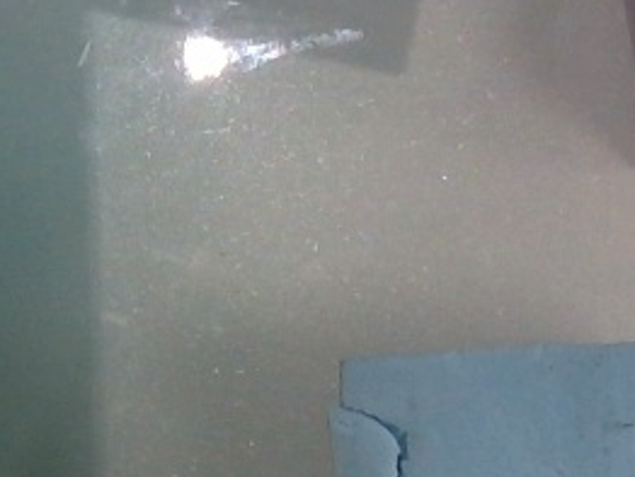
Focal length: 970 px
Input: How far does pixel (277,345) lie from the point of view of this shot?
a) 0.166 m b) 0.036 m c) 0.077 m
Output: a) 0.166 m
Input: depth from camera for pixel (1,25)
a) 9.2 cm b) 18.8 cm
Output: b) 18.8 cm
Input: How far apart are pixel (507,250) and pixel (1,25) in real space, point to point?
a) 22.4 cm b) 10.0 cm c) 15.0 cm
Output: b) 10.0 cm
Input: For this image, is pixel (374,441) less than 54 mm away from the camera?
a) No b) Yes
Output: a) No
